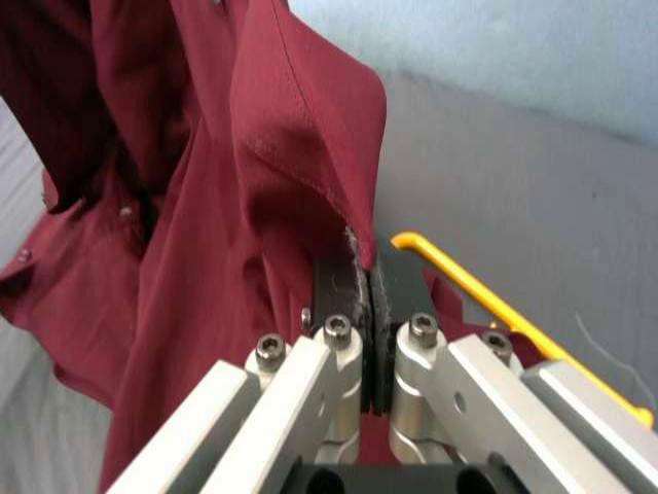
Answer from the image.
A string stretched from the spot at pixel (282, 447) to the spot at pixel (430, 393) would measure 4.3 centimetres.
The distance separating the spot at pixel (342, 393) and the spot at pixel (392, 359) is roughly 1.7 centimetres.
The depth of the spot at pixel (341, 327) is 9.2 centimetres.
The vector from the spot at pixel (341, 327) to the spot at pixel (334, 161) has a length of 4.6 centimetres.
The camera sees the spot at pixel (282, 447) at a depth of 6.2 centimetres.
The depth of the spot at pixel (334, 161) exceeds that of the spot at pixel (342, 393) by 2.7 centimetres.
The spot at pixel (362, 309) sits 10.0 centimetres from the camera.
